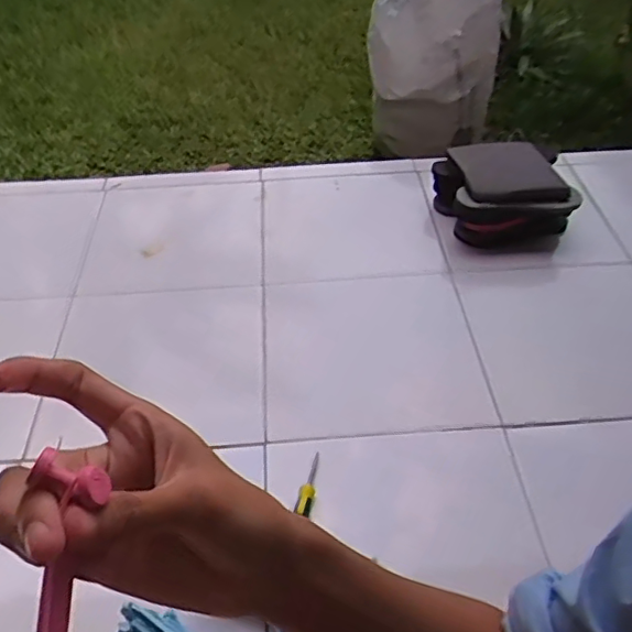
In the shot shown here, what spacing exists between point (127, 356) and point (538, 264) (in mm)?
876

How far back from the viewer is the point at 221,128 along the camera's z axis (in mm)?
2131

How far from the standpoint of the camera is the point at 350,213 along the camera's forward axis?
1.47 m

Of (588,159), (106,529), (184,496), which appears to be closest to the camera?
(106,529)

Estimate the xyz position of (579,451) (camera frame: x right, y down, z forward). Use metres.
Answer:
(0.423, 0.218, 1.016)

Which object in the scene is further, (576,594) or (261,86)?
(261,86)

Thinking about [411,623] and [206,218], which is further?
[206,218]

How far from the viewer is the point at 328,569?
0.28 m

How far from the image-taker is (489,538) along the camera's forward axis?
1053mm

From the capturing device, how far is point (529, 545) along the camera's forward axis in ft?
3.45

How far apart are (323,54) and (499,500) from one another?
6.733 feet

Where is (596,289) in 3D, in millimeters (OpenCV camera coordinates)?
(552, -53, 1247)

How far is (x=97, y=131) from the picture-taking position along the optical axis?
2.13m

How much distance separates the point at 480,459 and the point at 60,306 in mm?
857

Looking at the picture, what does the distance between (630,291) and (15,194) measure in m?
1.37

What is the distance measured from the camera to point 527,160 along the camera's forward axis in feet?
4.21

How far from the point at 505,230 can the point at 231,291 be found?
22.38 inches

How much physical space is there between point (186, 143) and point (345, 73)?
72.4cm

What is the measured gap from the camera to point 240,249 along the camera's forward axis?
1574mm

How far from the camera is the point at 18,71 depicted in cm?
241.7

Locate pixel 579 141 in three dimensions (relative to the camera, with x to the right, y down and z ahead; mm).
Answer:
(863, -571, 2072)

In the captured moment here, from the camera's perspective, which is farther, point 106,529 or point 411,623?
point 411,623

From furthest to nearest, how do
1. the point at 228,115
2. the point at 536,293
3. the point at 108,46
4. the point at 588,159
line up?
the point at 108,46, the point at 228,115, the point at 588,159, the point at 536,293
